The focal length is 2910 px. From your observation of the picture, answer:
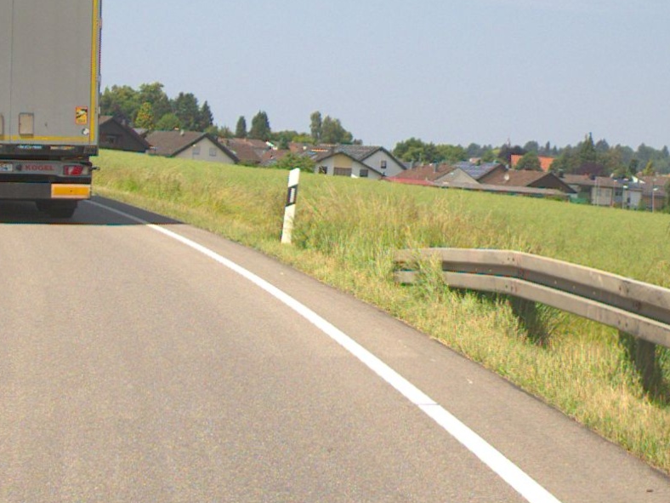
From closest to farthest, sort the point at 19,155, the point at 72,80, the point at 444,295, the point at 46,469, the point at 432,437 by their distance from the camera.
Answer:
the point at 46,469, the point at 432,437, the point at 444,295, the point at 72,80, the point at 19,155

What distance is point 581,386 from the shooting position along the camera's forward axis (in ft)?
55.4

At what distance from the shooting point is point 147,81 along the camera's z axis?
40.5 m

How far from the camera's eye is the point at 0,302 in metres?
24.2

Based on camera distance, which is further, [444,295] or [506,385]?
[444,295]

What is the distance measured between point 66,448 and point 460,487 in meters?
2.17

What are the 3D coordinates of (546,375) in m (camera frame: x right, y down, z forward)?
(1.27, 0.74, 17.58)

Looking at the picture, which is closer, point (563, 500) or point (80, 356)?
point (563, 500)

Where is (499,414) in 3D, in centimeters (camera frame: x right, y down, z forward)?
(88, 86, 1566)

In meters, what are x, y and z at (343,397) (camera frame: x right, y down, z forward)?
(0.05, 0.82, 16.57)

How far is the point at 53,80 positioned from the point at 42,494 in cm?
2877

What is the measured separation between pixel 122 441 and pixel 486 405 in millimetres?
2685

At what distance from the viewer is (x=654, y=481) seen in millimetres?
12767

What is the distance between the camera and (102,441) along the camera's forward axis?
14042 millimetres

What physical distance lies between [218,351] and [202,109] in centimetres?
2159

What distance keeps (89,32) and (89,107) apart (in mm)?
1037

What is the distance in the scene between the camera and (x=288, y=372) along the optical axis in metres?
18.1

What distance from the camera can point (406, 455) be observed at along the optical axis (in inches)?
538

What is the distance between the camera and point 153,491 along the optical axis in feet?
39.9

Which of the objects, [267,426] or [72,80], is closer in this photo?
[267,426]

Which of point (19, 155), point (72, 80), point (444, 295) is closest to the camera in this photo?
point (444, 295)

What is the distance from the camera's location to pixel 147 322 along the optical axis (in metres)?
22.4

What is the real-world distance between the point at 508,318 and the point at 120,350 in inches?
124
